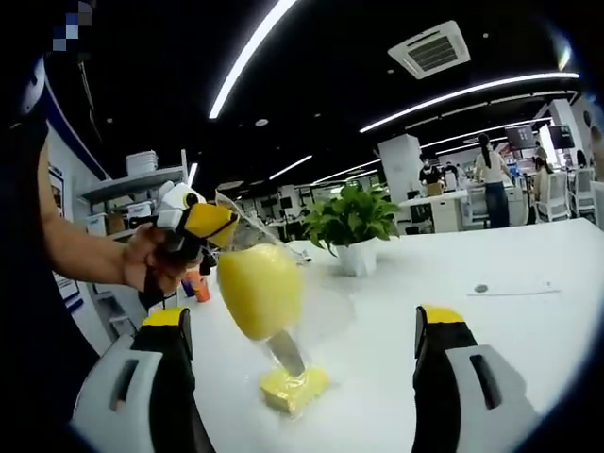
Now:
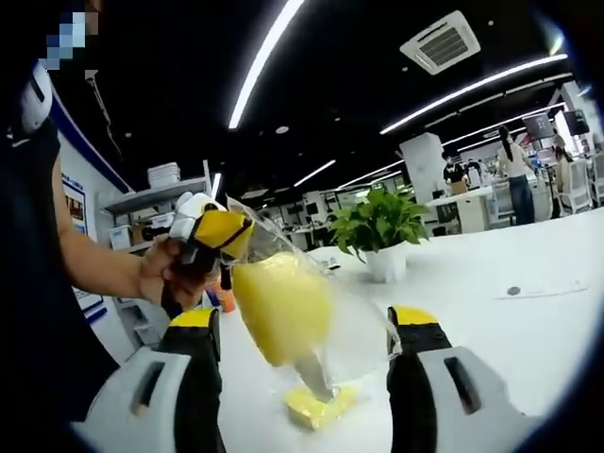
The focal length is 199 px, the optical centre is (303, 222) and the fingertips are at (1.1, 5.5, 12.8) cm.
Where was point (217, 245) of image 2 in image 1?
[204, 235]
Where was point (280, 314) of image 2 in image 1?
[262, 301]
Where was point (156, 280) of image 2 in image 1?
[139, 267]
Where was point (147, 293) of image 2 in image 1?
[131, 279]
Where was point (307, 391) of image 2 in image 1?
[283, 375]
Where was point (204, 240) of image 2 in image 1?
[193, 230]
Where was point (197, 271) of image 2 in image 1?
[183, 258]
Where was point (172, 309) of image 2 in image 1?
[151, 297]
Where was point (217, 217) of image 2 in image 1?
[206, 210]
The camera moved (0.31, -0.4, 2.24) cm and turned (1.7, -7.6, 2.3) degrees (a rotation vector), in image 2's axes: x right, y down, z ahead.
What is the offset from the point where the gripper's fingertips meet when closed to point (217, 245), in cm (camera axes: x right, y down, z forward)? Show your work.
Match in image 1: (204, 235)
Lens distortion: too large to triangulate
Depth ≈ 15.0 cm
Right of the camera ≈ -7.0 cm
Down from the camera ≈ 1.9 cm
From the fingertips = (right, down, depth) − fingertips = (-7.0, 1.9, 15.0) − (1.1, 5.5, 12.8) = (-8.1, -3.6, 2.2) cm
Is that point where the fingertips would close? no
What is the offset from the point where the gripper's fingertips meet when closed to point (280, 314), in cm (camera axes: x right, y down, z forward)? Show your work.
Match in image 1: (262, 301)
Lens distortion: too large to triangulate
Depth ≈ 10.3 cm
Right of the camera ≈ -1.3 cm
Down from the camera ≈ 5.2 cm
From the fingertips = (right, down, depth) − fingertips = (-1.3, 5.2, 10.3) − (1.1, 5.5, 12.8) = (-2.4, -0.3, -2.5) cm
Is that point where the fingertips would close? maybe
